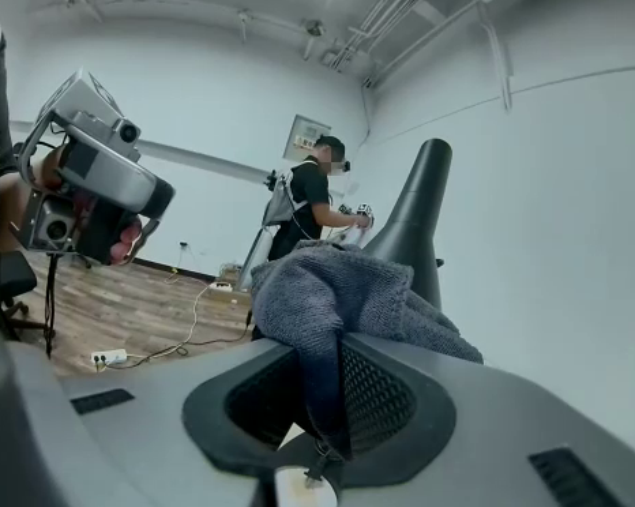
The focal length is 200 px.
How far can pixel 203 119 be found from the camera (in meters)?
1.978

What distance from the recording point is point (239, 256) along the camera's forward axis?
8.328 feet

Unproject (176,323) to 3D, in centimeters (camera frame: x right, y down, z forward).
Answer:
(-117.2, 61.0, 151.4)

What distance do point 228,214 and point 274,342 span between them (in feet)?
8.443

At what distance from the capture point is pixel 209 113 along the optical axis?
1.973m

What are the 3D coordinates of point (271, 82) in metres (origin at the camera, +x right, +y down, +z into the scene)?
(-0.580, -2.103, 2.022)

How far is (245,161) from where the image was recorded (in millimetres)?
2228

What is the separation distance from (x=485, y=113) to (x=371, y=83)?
6.564 feet

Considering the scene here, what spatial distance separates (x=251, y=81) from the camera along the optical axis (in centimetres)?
196.4

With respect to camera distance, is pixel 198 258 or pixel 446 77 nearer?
pixel 446 77

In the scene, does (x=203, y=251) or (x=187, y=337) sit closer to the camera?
(x=187, y=337)

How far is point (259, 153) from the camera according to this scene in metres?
2.239

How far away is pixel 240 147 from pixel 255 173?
0.361 meters

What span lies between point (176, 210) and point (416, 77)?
3.160 m

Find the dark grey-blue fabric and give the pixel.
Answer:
(337, 301)

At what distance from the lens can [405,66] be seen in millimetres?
1766

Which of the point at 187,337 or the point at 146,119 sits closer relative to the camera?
the point at 187,337

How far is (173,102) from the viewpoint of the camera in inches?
71.85
